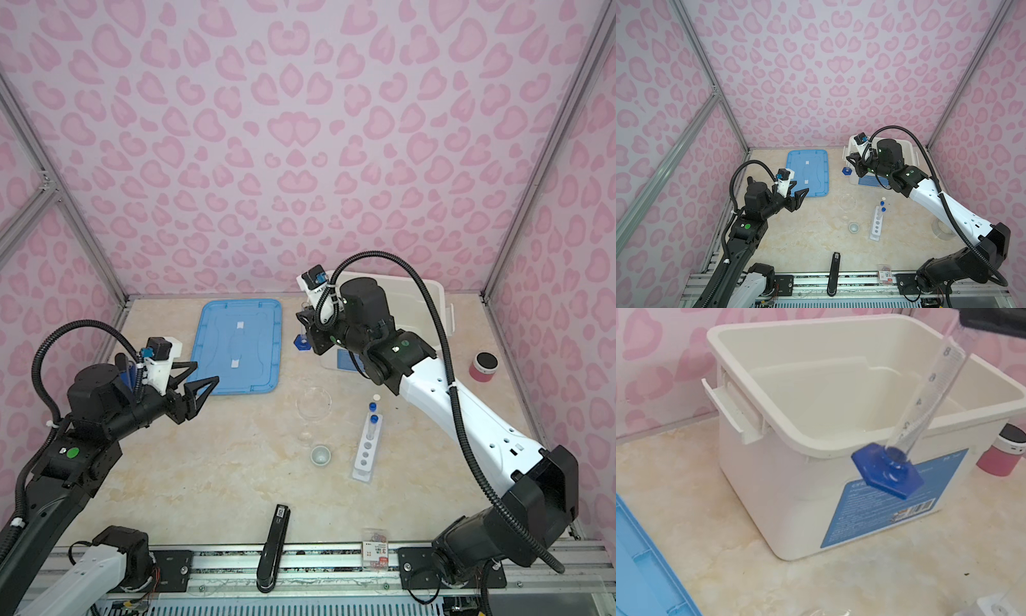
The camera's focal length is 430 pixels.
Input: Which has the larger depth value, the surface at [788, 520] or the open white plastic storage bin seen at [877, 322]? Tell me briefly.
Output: My answer is the open white plastic storage bin seen at [877, 322].
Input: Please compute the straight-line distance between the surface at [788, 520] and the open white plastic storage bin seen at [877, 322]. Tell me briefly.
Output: Somewhere around 321 millimetres.
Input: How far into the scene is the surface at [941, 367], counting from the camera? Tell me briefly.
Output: Close to 227 millimetres.
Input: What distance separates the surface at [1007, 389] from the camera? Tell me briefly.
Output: Its depth is about 549 millimetres.
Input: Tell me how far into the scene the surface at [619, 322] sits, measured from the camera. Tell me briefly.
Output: 526 millimetres, roughly.
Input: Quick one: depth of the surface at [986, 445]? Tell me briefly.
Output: About 552 millimetres.
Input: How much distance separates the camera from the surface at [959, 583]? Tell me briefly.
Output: Close to 528 millimetres.
